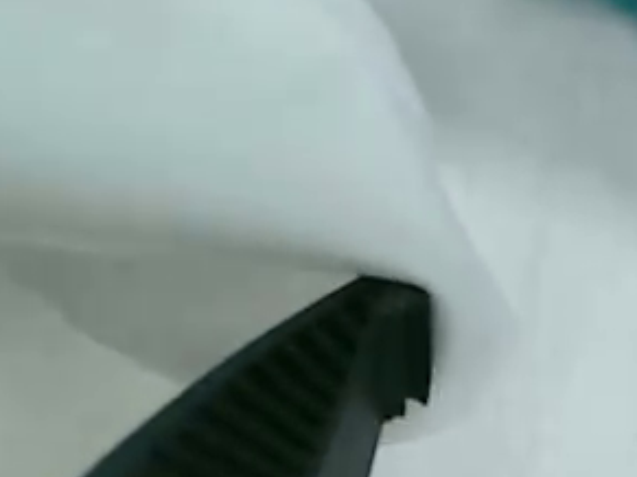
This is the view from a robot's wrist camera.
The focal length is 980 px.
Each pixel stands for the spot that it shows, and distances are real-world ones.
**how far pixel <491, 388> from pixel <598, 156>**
roughly 4.9 centimeters

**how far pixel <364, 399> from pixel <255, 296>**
roughly 4.8 centimeters

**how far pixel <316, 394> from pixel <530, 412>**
roughly 8.8 centimeters

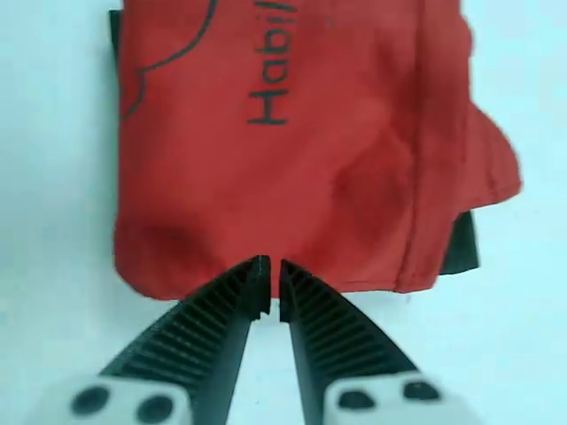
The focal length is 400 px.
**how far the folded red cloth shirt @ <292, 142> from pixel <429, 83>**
roughly 6.2 centimeters

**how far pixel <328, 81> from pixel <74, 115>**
roughly 14.4 centimeters

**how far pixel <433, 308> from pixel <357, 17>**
roughly 16.7 centimeters

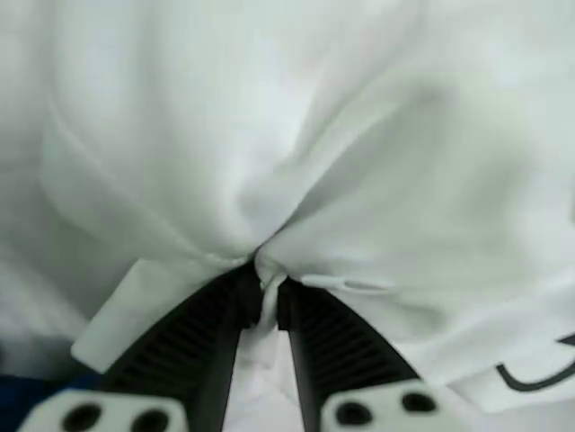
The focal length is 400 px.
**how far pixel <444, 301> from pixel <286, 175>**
roughly 9.4 centimeters

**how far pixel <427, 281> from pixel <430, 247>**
roughly 1.7 centimeters

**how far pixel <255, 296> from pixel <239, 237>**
roughly 2.5 centimeters

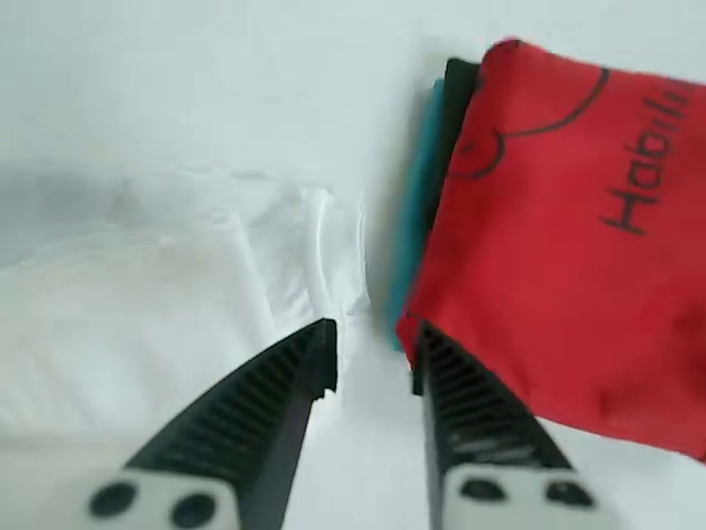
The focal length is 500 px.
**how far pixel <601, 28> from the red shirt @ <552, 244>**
roughly 15.8 centimeters

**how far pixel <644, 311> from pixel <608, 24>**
roughly 17.2 centimeters

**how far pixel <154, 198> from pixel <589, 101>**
roughly 19.3 centimeters

